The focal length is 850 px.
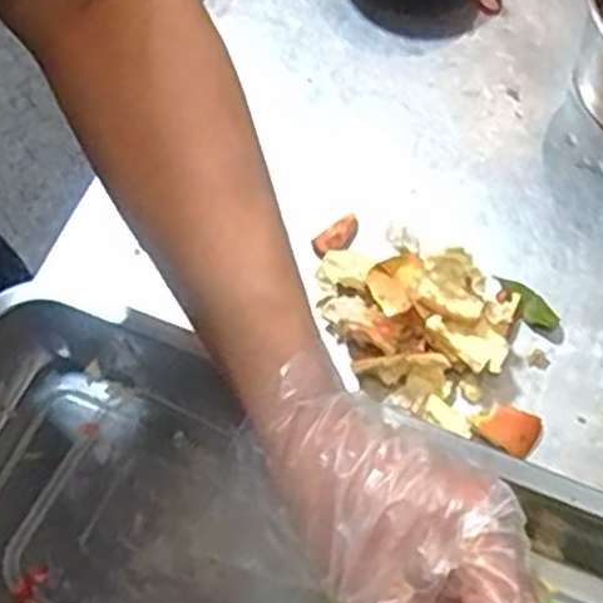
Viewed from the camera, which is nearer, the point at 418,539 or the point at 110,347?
the point at 418,539

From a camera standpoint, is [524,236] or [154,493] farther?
[524,236]

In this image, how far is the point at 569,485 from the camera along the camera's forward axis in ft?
1.32

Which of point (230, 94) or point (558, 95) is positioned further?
point (558, 95)

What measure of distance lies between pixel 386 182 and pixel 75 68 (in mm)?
258

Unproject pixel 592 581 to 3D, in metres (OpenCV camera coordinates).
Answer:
(0.145, 0.138, 0.425)

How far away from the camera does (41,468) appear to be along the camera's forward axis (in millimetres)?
470

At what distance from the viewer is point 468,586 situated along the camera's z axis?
301 mm

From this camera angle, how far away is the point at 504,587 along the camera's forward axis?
0.29m

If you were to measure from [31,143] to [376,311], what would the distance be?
1.26 metres

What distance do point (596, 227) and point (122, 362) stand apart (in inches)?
11.81

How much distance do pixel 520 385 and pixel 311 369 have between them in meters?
0.19

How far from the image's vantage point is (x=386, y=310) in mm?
481

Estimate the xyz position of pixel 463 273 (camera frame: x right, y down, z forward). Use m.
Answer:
(0.091, -0.015, 0.469)

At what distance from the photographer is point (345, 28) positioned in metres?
0.61

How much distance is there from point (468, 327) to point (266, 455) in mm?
185

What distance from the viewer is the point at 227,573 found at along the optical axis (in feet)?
1.46

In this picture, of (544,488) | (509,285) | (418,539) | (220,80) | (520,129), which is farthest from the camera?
(520,129)

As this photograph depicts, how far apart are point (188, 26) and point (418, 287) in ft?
0.67

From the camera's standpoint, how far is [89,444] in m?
0.47

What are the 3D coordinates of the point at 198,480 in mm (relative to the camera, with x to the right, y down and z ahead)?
(-53, 93, 461)

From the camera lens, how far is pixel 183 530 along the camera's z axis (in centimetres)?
45.2

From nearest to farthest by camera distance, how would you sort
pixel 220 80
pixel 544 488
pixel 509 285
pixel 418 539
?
pixel 418 539 → pixel 220 80 → pixel 544 488 → pixel 509 285
